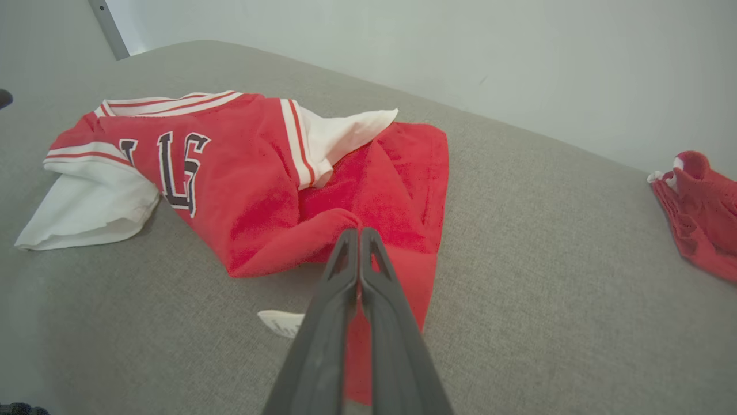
camera-to-pixel 244,390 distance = 157 millimetres.
pixel 260,237 range from camera = 170 millimetres.
nearer to lens (pixel 442,161 / pixel 157,341) = Pixel 157,341.
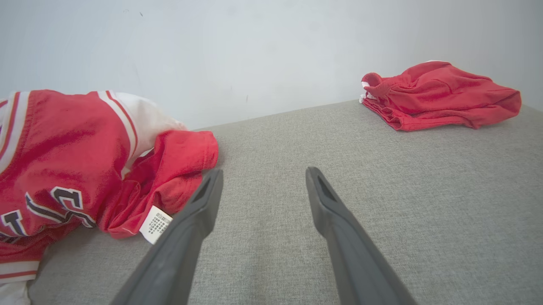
camera-to-pixel 462,119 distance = 245 millimetres.
pixel 459,199 range from camera = 172 millimetres.
nearer to lens (pixel 88,172 / pixel 335,252) = Pixel 335,252.
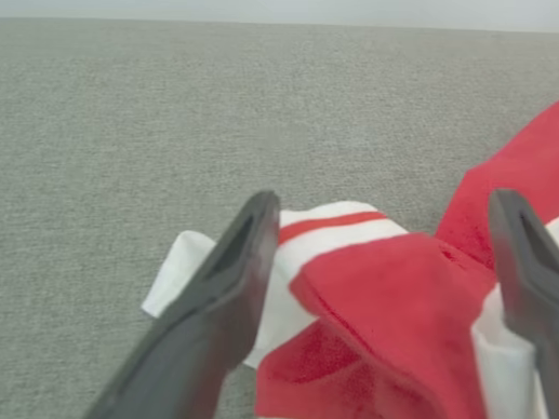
camera-to-pixel 547,343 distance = 72 millimetres.
pixel 551,283 range from camera = 75 millimetres.
nearer to lens (pixel 178,192 / pixel 64,2) = Pixel 178,192.
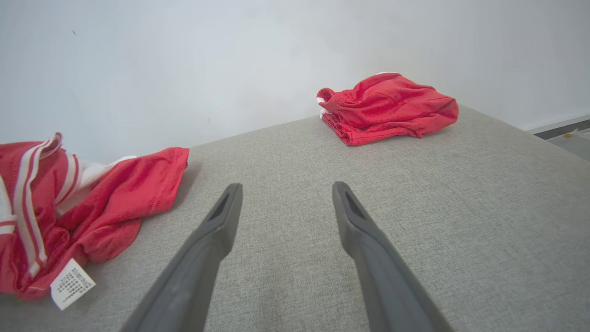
camera-to-pixel 527,231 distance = 159 millimetres.
pixel 135,154 range from camera = 576 millimetres.
nearer to lens (pixel 538,285 / pixel 381,114) = Pixel 538,285.
